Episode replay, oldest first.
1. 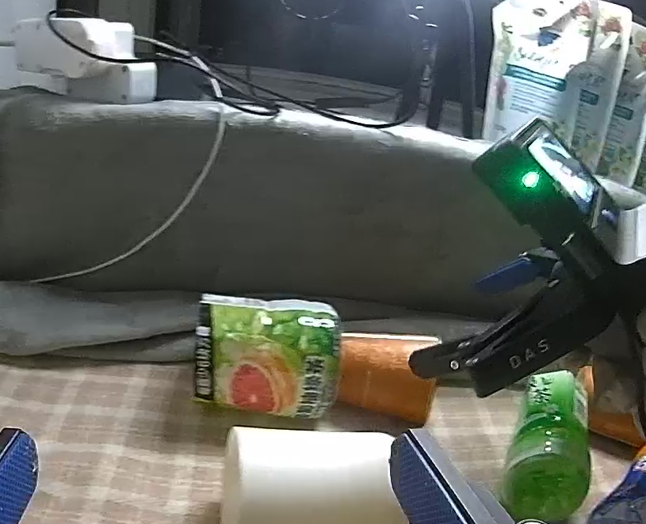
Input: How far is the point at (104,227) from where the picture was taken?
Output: 38.1 cm.
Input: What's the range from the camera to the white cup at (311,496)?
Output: 21.5 cm.
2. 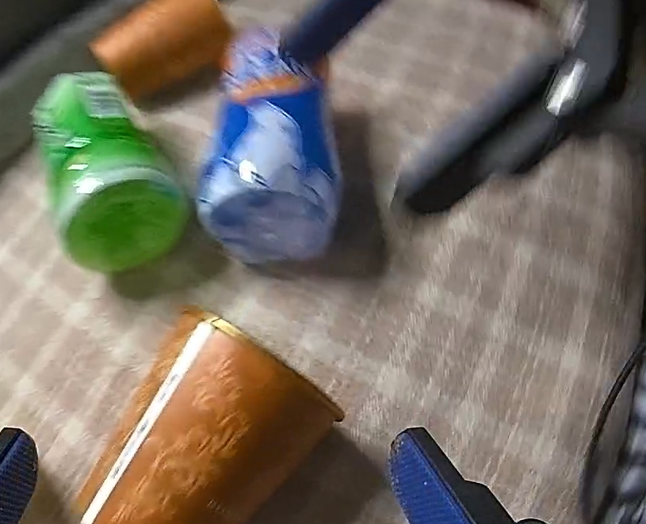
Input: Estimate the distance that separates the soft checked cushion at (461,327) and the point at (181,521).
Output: 15.8 cm.
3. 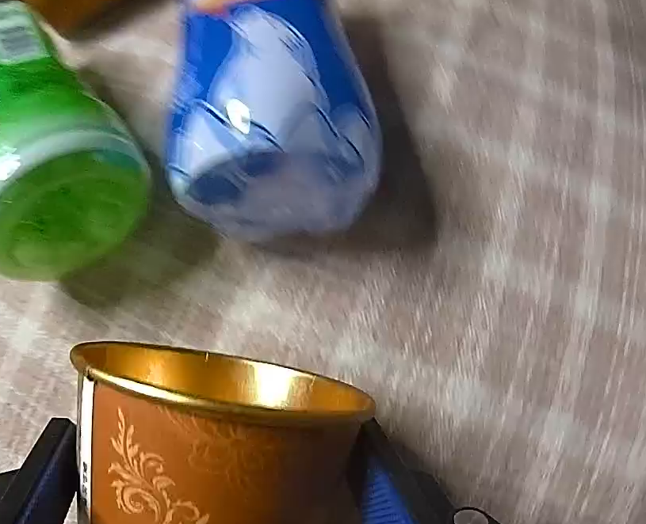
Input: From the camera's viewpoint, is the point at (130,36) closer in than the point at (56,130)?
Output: No.
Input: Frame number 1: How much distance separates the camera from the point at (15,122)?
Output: 32.9 cm.
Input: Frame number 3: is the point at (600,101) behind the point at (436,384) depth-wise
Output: Yes.
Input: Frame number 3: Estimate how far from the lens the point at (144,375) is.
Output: 12.6 cm.
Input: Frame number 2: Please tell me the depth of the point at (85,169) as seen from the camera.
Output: 20.9 cm.
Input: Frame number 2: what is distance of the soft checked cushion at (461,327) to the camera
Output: 23.4 cm.
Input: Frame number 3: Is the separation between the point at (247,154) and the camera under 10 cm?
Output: No.
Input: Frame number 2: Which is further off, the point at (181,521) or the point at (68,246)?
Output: The point at (68,246).
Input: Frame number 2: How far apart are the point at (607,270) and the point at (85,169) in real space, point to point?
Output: 28.8 cm.
